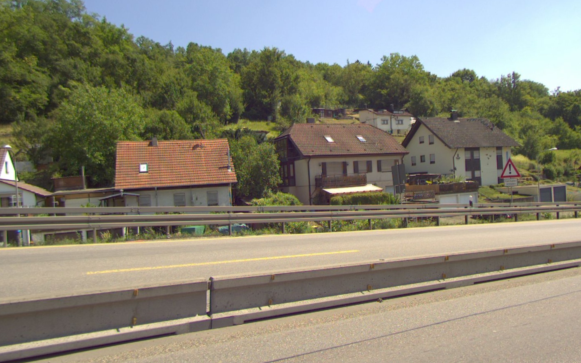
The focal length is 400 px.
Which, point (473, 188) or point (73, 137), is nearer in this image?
point (73, 137)

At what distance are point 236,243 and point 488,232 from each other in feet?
28.2

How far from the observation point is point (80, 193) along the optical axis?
122ft

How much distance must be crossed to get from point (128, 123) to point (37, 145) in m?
10.5

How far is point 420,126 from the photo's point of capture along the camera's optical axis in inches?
2422

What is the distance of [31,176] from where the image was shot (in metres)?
42.0

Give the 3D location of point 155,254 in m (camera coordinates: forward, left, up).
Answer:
(8.44, 2.87, -1.48)

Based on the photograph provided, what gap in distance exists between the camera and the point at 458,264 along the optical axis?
637 centimetres

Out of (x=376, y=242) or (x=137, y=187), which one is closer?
(x=376, y=242)

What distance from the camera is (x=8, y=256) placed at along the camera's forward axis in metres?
7.90

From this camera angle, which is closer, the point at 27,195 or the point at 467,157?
the point at 27,195

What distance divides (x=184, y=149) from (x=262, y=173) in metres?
8.11

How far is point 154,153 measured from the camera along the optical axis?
3816 centimetres

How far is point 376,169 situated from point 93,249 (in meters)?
37.4

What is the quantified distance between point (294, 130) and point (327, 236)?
31.7m

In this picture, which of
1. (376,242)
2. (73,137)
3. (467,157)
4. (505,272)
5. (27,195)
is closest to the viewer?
(505,272)

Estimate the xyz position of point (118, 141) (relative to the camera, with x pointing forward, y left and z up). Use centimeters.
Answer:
(3827, 1647, 368)

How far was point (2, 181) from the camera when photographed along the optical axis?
3233 centimetres

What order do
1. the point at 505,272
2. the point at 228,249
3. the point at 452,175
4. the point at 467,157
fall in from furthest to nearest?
the point at 467,157 > the point at 452,175 > the point at 228,249 > the point at 505,272

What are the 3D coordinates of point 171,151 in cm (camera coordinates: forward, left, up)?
(3864, 1149, 279)

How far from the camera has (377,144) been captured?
145ft

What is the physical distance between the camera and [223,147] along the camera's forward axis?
40.4 metres

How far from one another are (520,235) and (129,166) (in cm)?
3229
